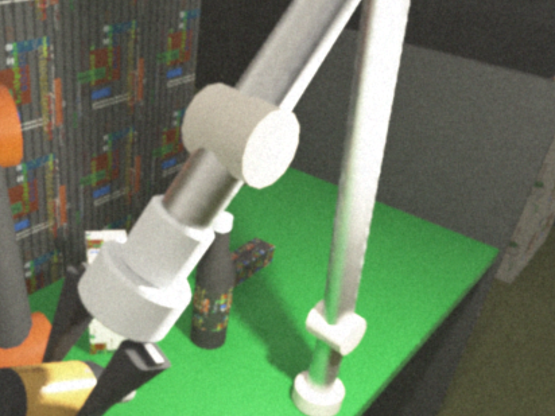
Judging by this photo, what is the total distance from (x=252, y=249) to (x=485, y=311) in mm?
1428

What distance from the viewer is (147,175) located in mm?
1743

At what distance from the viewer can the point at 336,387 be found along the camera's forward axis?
36.21 inches

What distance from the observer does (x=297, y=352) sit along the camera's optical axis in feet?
3.369

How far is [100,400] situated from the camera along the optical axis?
459mm

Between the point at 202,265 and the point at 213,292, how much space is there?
0.045 metres

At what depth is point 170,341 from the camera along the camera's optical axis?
99.8 centimetres

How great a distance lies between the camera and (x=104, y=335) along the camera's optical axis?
0.928 meters

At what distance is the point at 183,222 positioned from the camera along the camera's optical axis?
435mm

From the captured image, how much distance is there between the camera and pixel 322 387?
893mm

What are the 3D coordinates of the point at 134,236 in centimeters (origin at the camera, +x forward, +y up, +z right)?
(44.5, -2.0, -10.3)

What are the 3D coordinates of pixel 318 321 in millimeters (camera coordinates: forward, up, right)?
(851, -152, 55)

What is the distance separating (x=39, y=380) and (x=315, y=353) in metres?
0.490

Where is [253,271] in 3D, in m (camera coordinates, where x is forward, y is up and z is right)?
(1.199, -0.121, -0.045)

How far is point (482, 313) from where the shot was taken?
2353 mm
